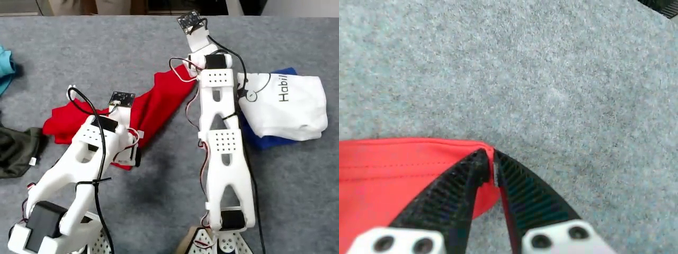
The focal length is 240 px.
What depth does the camera see the red shirt at [392, 175] at in inches?

5.3 inches

What's the distance to pixel [608, 92] from the camera position in inches?

7.1 inches

Distance of pixel [552, 134] from the lens in inches?

6.6 inches

